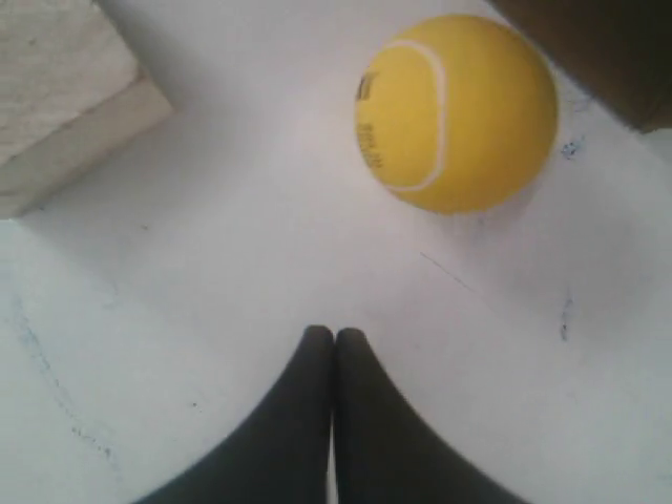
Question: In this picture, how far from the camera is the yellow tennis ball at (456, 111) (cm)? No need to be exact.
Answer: It's 13 cm away.

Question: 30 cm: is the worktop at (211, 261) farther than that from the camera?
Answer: Nope

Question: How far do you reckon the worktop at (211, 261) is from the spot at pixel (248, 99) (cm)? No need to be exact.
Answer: Best guess: 6 cm.

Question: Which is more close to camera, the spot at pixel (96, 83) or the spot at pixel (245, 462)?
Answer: The spot at pixel (245, 462), it seems.

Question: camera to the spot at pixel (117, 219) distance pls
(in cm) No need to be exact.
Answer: Roughly 17 cm from the viewpoint.

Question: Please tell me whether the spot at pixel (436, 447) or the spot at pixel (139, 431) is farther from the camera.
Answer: Farther: the spot at pixel (139, 431)

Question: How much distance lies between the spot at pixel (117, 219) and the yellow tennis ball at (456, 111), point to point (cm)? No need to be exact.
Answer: Approximately 12 cm.

